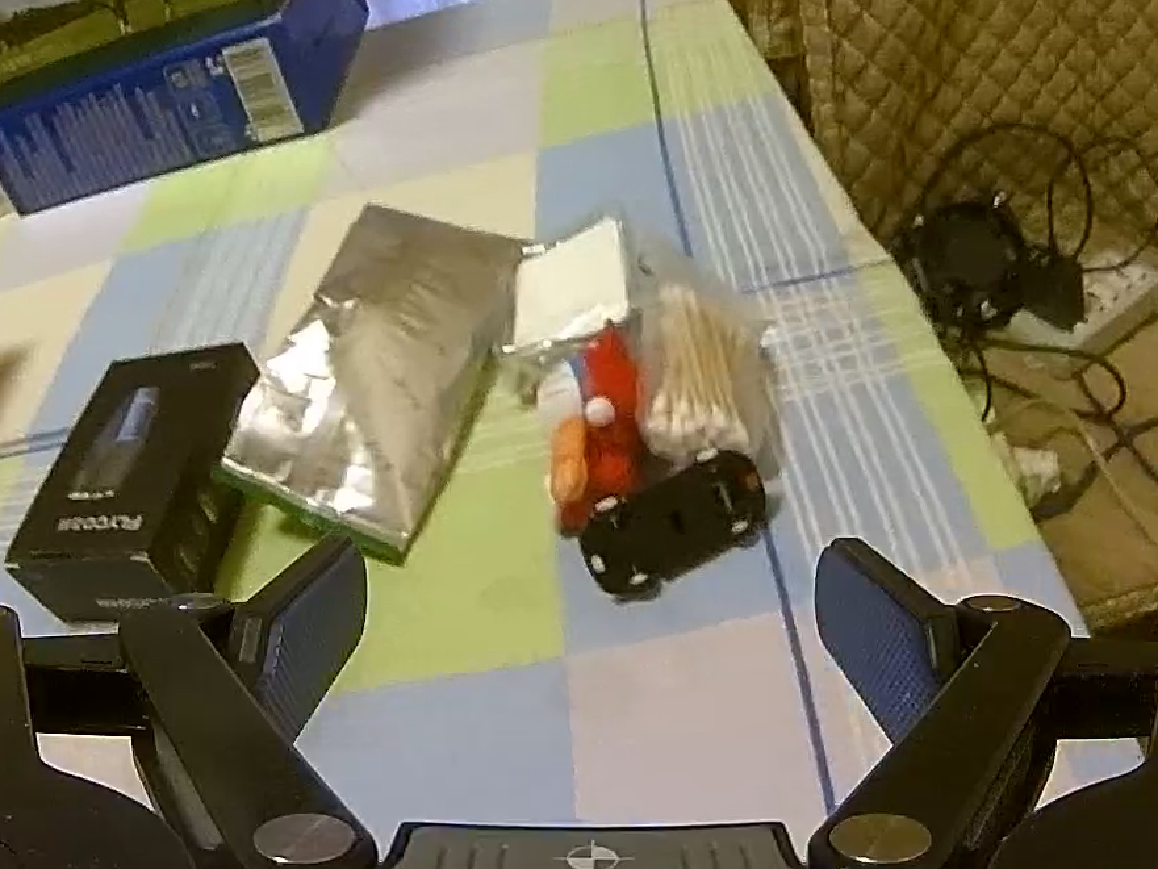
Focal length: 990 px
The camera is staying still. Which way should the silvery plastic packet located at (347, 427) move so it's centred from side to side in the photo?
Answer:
right
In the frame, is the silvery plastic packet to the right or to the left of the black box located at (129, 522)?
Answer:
right
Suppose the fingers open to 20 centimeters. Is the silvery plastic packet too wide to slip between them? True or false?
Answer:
false
